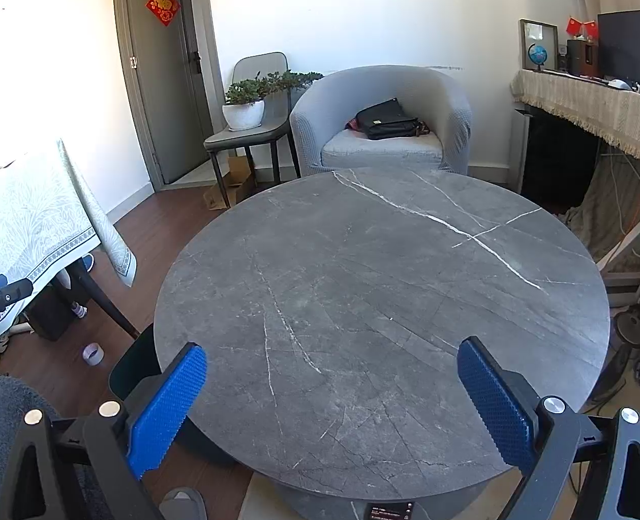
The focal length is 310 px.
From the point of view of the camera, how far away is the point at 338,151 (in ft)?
3.816

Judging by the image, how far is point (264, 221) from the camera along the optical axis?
0.399m

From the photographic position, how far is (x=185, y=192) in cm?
212.7

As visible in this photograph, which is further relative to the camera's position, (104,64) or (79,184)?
(104,64)

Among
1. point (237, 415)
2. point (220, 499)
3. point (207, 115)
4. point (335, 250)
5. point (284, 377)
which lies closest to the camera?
point (237, 415)

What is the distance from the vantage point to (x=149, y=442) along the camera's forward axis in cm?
6.6

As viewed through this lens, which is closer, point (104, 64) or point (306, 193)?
point (306, 193)

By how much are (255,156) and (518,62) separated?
168.8 cm

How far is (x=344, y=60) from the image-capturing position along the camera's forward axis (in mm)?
1433

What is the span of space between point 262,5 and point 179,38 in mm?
1284

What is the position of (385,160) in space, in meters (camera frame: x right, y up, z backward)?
(0.245, 0.374, -1.122)

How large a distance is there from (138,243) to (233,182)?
0.735m

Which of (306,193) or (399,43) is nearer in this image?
(306,193)

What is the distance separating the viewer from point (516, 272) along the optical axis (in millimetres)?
254

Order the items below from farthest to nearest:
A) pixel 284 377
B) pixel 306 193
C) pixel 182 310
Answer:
pixel 306 193
pixel 182 310
pixel 284 377

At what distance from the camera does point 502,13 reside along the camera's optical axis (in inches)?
40.57

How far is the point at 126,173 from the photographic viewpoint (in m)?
1.975

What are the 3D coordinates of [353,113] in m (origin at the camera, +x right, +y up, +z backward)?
(0.165, 0.737, -1.440)

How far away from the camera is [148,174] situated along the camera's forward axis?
2.200 meters

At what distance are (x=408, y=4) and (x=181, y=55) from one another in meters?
2.014

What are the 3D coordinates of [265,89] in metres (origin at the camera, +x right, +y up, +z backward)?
(-0.270, 0.822, -1.339)

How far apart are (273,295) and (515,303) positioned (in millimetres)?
214

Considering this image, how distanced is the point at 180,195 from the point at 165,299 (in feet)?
6.784
